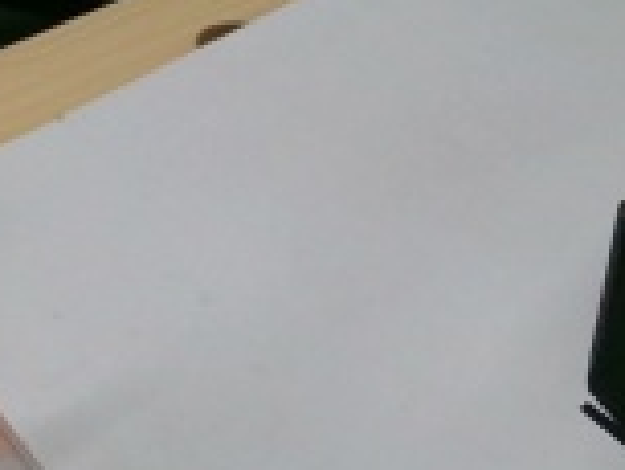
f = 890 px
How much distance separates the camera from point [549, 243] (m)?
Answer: Close to 0.446 m.
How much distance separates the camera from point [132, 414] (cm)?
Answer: The camera is 34.3 cm from point [132, 414].
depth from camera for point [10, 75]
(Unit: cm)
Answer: Close to 51.4 cm.
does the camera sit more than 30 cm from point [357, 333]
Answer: yep
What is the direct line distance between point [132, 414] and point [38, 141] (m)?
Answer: Just about 0.174 m.
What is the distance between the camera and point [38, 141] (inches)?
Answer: Roughly 17.6 in from the viewpoint.
